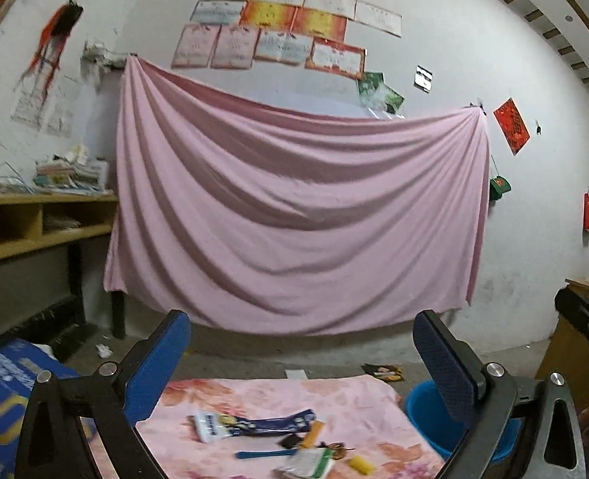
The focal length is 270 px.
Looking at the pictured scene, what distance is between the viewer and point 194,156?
988 millimetres

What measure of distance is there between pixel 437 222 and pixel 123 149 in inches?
57.41

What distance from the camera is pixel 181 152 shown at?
978 millimetres

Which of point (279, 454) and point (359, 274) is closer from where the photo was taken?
point (279, 454)

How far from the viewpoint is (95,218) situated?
885 millimetres

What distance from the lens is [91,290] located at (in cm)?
106.6

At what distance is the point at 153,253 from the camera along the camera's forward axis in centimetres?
96.0

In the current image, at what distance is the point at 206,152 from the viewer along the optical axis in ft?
3.274

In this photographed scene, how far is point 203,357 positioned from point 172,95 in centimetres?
120.6

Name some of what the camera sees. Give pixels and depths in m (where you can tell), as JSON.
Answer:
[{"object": "wooden cabinet", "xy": [568, 357]}, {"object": "pink floral cloth", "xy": [240, 472]}, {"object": "big pink sheet", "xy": [298, 213], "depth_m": 1.075}, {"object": "dark blue wrapper", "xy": [267, 423], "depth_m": 0.279}, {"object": "blue printed bag", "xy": [0, 412]}]

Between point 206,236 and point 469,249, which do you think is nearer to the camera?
point 206,236

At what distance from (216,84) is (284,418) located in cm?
123.9

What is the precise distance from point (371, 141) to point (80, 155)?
1.275 m

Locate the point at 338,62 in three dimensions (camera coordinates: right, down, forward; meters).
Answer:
(0.209, -0.858, 1.066)

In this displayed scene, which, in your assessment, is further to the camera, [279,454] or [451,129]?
[451,129]

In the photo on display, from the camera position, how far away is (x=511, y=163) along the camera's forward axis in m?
1.234

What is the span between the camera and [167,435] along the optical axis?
218 mm

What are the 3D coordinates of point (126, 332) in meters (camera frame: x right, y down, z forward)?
(-0.869, 0.483, 1.108)
